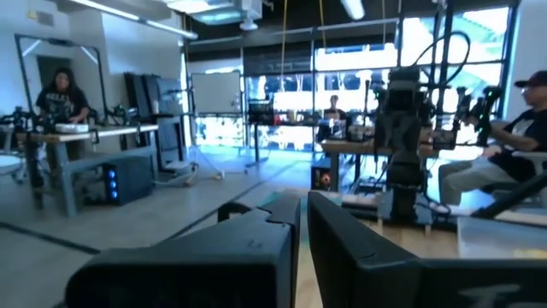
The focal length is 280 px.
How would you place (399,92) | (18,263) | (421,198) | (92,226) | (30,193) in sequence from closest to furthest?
1. (399,92)
2. (421,198)
3. (18,263)
4. (92,226)
5. (30,193)

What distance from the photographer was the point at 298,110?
4927 mm

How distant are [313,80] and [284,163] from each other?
1599 millimetres

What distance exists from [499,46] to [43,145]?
6074mm

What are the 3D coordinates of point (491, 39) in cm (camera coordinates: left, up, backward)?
(-302.6, 164.2, -384.3)

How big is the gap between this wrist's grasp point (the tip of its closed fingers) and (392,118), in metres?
0.427

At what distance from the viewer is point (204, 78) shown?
16.616 feet

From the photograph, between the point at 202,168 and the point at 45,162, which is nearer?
the point at 45,162

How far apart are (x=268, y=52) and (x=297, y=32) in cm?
62.3

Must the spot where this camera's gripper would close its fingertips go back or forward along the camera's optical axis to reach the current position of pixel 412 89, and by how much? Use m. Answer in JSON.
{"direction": "forward", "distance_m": 0.366}

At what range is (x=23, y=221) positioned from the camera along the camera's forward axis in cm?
293.6

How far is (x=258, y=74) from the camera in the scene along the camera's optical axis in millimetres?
5249

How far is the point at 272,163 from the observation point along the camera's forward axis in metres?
5.289

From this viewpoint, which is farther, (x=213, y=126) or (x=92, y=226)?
(x=213, y=126)

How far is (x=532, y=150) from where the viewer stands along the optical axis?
1.692 meters

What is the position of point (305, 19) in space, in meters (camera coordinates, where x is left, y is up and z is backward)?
(-0.531, 2.490, -4.991)

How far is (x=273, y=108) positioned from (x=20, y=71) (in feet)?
11.552

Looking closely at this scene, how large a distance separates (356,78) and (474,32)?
172.3 centimetres

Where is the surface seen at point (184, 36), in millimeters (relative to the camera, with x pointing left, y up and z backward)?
(1837, 2403, -5494)

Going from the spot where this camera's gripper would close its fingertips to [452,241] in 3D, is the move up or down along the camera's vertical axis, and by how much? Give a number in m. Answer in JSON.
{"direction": "down", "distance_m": 0.166}

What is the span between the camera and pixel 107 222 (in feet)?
9.439

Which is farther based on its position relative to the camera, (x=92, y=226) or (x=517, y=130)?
(x=92, y=226)

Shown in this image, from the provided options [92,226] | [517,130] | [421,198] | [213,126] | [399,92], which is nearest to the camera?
[399,92]

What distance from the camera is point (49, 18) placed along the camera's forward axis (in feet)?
12.360

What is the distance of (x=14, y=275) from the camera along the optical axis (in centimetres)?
200.9

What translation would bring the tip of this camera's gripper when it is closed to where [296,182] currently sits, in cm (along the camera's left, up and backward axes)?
(-28.7, -36.6, -403.9)

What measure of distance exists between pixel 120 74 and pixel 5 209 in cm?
237.9
